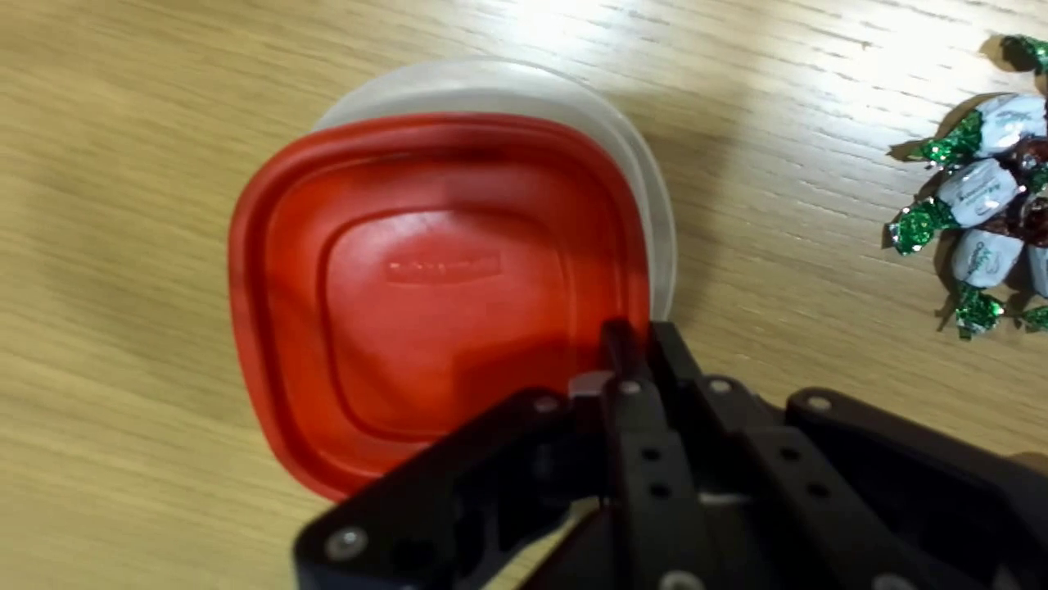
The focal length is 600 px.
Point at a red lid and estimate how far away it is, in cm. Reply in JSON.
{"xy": [438, 238], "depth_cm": 17.5}
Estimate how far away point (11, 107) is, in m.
0.252
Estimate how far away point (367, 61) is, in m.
0.233
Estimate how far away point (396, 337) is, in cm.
18.8
